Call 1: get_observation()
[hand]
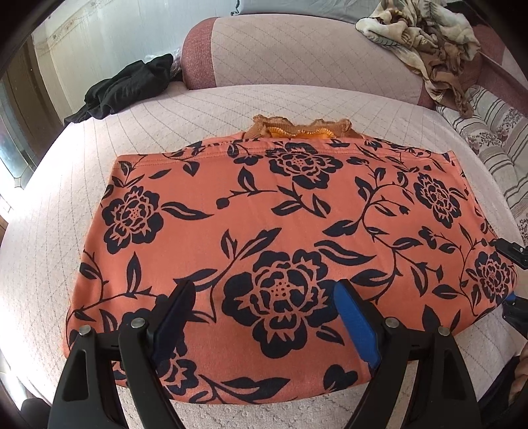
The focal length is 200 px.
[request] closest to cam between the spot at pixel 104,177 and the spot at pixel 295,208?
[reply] the spot at pixel 295,208
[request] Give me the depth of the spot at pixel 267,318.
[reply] 12.1 cm
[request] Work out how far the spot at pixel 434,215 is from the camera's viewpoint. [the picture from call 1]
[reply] 16.2 cm
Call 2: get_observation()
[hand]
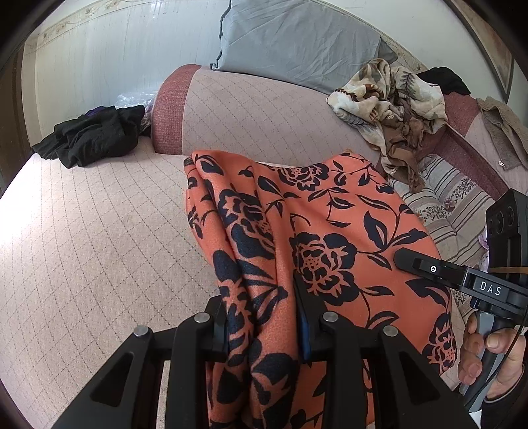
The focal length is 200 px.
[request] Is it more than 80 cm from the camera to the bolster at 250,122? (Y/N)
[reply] N
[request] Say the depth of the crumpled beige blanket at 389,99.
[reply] 53.8 cm
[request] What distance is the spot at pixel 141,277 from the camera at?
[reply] 24.1 cm
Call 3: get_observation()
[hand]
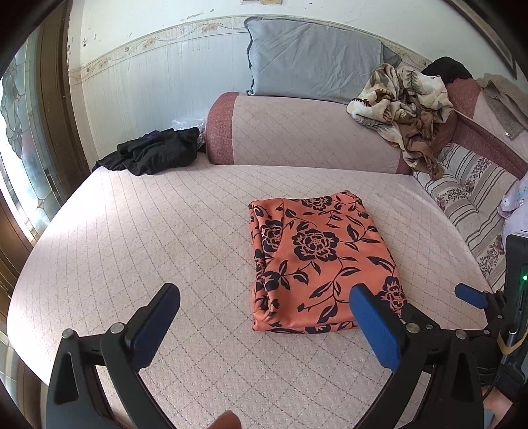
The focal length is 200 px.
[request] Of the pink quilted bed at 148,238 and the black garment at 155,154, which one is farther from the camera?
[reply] the black garment
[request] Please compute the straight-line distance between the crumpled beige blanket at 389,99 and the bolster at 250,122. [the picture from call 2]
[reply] 54.6 cm
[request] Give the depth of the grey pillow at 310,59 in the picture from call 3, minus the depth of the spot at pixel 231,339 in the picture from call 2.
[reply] 49.5 cm
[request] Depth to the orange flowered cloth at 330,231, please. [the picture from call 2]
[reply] 15.8 cm
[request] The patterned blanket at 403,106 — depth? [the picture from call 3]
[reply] 54.8 cm
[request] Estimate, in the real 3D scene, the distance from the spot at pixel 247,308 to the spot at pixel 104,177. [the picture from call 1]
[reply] 29.1 cm
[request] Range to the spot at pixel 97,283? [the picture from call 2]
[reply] 20.8 cm
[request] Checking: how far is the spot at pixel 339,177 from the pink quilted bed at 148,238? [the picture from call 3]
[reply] 56.1 cm
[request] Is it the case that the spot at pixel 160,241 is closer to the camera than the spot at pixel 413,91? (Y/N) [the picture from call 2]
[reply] Y
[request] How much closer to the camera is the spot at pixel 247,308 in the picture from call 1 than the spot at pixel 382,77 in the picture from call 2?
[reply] 35.8 cm
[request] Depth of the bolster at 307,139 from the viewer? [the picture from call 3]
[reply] 62.7 cm
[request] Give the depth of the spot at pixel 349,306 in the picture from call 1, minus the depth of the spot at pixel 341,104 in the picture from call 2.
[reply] -39.6 cm
